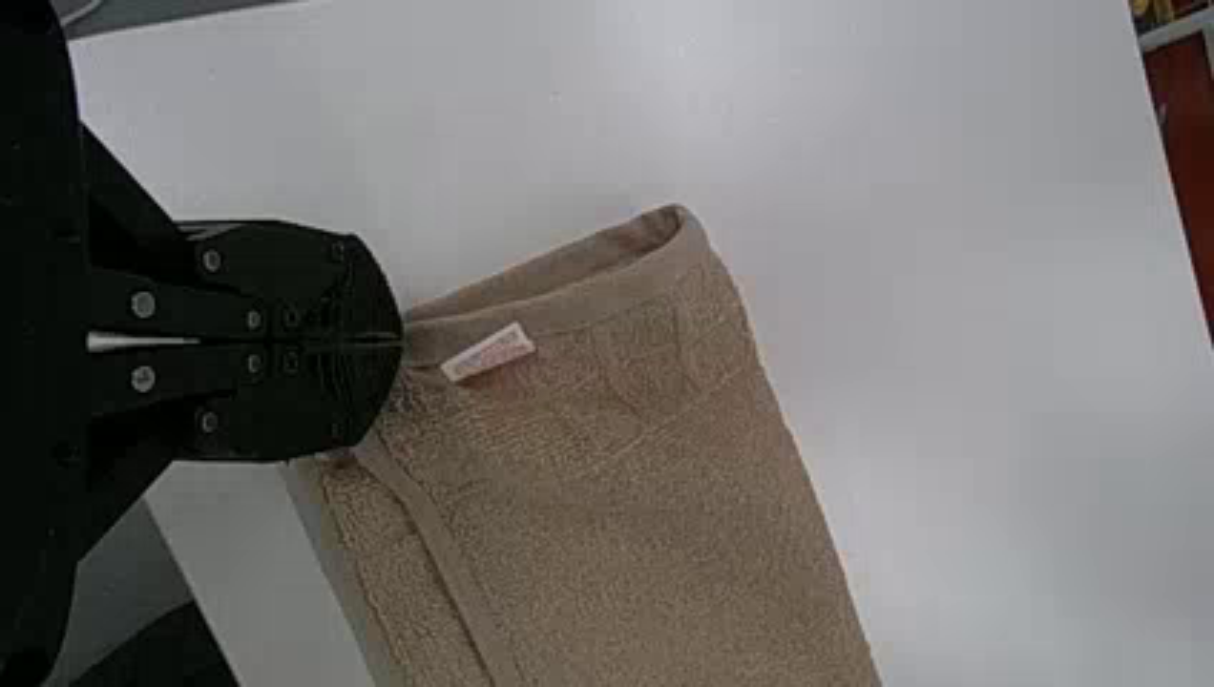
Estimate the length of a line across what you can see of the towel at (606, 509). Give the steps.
Actual span ≈ 17.2 cm
Opposite edges: (346, 609), (790, 439)
Span in the image = sqrt((790 - 346)^2 + (609 - 439)^2) = 475 px
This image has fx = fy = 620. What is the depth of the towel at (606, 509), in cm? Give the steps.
Depth = focal length * actual span / span in the image = 620 * 17.2 / 475 = 22.5 cm
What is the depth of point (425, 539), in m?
0.21
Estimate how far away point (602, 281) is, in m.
0.21
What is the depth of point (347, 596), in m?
0.19
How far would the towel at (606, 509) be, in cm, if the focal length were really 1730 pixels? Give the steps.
Depth = focal length * actual span / span in the image = 1730 * 17.2 / 475 = 62.6 cm
